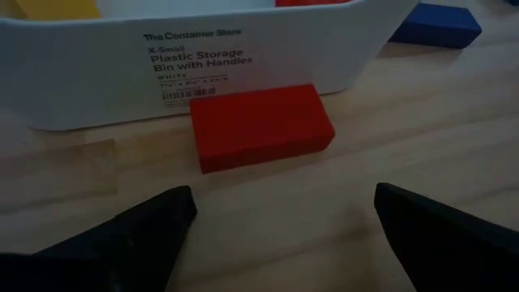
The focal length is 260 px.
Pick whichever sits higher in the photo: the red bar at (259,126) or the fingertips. The red bar at (259,126).
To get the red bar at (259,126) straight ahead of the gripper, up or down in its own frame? Up.
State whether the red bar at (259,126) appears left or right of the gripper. Left.
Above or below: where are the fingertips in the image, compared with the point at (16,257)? Above.
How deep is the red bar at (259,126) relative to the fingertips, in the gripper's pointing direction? About 0.01 m.
